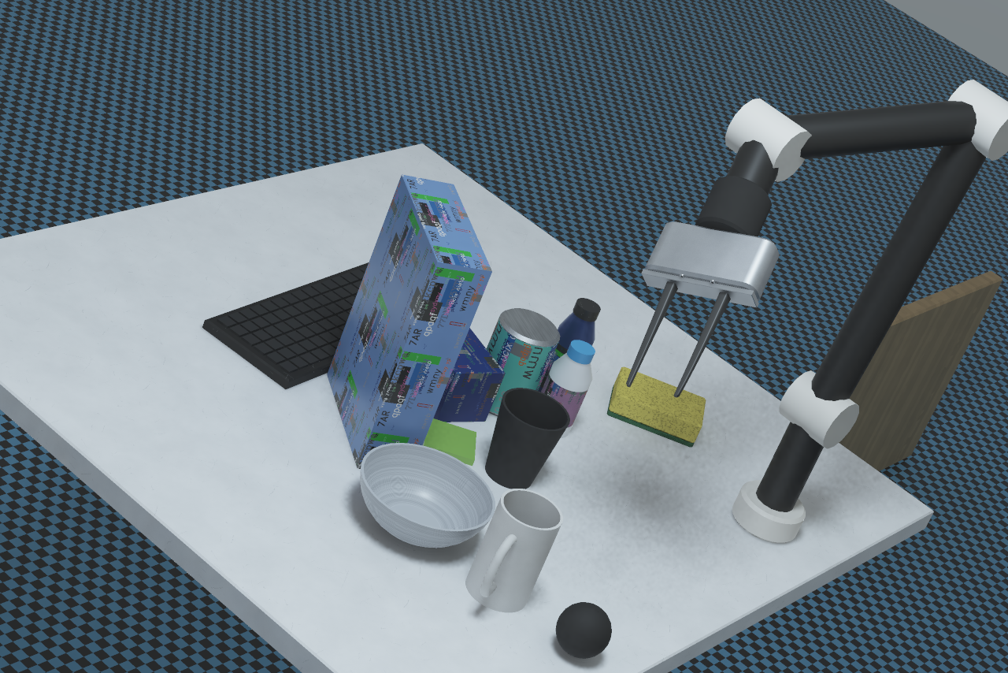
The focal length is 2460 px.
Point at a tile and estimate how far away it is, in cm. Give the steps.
Position in the image: (452, 440)
Edges: (429, 431), (475, 449)
Apparent size = sqrt((475 - 429)^2 + (449 - 431)^2) = 49 px
Physical size ≈ 5.5 cm
Distance from the camera = focal length * physical size / apparent size = 2460 * 5.5 / 49 = 276.1 cm
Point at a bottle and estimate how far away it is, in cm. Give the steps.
Position in the image: (571, 378)
Edges: (546, 378), (585, 395)
Apparent size = sqrt((585 - 546)^2 + (395 - 378)^2) = 43 px
Physical size ≈ 4.9 cm
Distance from the camera = focal length * physical size / apparent size = 2460 * 4.9 / 43 = 280.3 cm
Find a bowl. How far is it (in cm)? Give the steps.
Position in the image: (424, 495)
Edges: (361, 465), (484, 526)
Apparent size = sqrt((484 - 361)^2 + (526 - 465)^2) = 137 px
Physical size ≈ 14.4 cm
Distance from the camera = focal length * physical size / apparent size = 2460 * 14.4 / 137 = 258.6 cm
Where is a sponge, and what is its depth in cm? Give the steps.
Position in the image: (657, 407)
Edges: (611, 389), (702, 424)
Apparent size = sqrt((702 - 611)^2 + (424 - 389)^2) = 97 px
Physical size ≈ 11.5 cm
Distance from the camera = focal length * physical size / apparent size = 2460 * 11.5 / 97 = 291.6 cm
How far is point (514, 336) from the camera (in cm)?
278.1
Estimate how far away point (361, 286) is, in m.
2.71
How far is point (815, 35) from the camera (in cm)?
694.0
